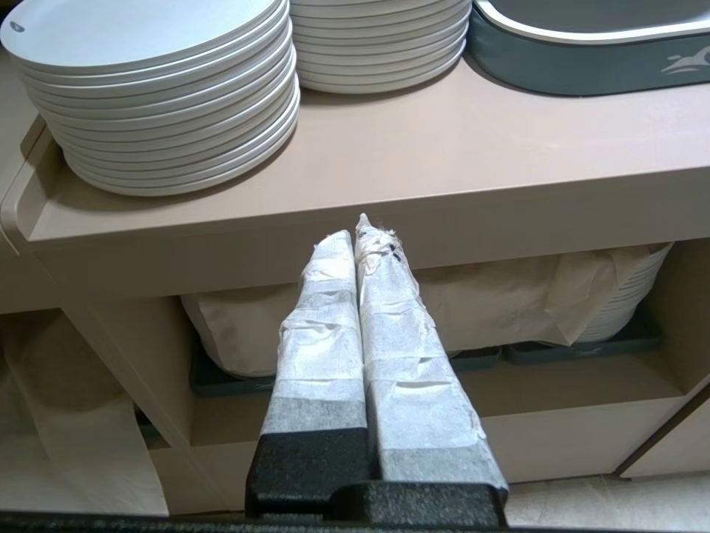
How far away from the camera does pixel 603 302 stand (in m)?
0.723

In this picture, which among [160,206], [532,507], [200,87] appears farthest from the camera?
[532,507]

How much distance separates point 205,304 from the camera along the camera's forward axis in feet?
2.161

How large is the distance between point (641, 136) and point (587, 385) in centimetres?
51.7

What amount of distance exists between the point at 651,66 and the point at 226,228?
17.59 inches

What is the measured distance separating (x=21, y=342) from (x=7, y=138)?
1.585 feet

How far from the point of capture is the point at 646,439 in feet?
3.271

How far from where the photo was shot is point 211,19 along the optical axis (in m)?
0.361

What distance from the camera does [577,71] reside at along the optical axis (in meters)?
0.489

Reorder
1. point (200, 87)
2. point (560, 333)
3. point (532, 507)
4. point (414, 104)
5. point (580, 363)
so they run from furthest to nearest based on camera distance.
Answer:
point (532, 507), point (580, 363), point (560, 333), point (414, 104), point (200, 87)

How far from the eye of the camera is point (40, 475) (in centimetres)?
72.4

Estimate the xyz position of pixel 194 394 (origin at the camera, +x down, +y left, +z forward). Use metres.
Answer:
(0.228, 0.287, 0.812)

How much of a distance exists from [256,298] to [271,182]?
269mm

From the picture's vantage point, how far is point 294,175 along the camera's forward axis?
43.3cm

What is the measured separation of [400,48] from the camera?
486 mm

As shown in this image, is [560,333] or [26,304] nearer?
[26,304]

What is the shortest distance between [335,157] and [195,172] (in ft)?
0.432

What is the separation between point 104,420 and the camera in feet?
2.395

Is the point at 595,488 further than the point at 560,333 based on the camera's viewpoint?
Yes

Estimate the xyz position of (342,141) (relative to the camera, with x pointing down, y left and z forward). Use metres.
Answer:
(-0.125, 0.013, 0.469)

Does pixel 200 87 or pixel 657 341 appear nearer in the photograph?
pixel 200 87

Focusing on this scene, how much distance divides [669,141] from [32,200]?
1.921 feet

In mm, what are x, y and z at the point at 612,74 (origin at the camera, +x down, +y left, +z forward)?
(-192, -257, 490)
